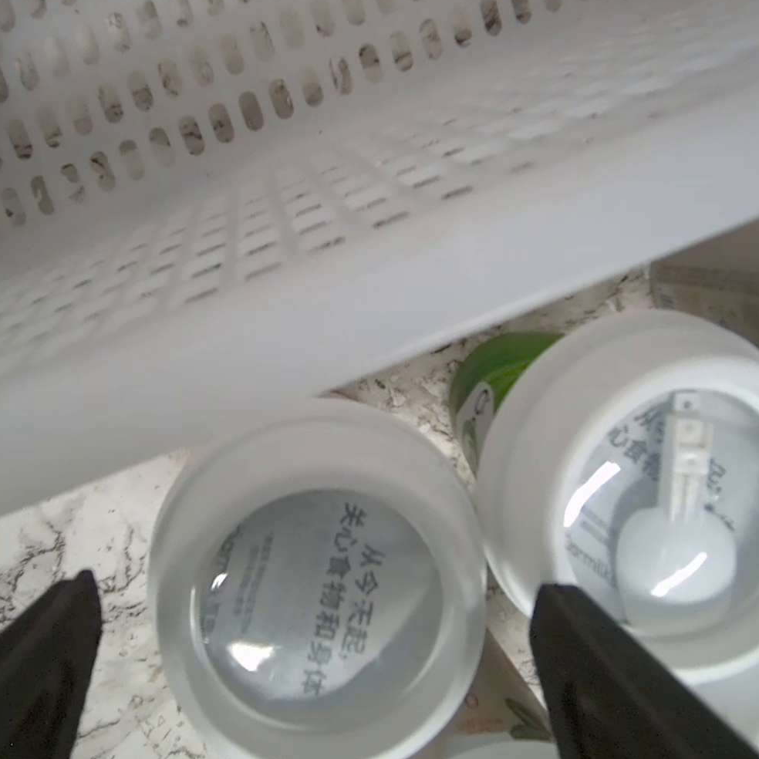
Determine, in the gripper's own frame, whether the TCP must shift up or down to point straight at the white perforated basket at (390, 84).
up
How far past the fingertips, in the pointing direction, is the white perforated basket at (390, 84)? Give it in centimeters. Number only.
11
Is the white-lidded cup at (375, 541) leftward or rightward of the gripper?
right
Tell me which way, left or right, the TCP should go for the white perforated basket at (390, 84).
right
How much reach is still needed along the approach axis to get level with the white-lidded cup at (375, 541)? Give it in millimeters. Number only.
7
